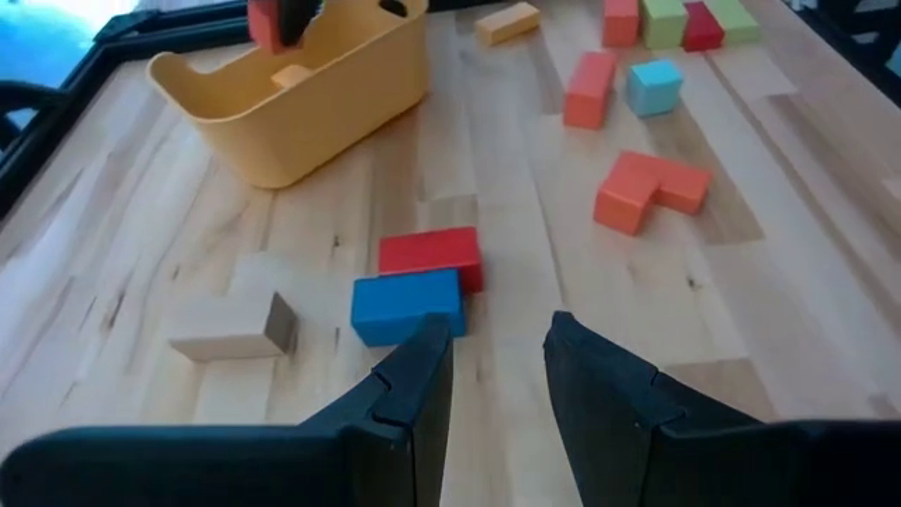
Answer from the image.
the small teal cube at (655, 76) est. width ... 3.8 cm.
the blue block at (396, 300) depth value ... 25.2 cm.
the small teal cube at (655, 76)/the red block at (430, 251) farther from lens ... The small teal cube.
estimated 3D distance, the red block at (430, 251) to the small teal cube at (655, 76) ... 22.4 cm.
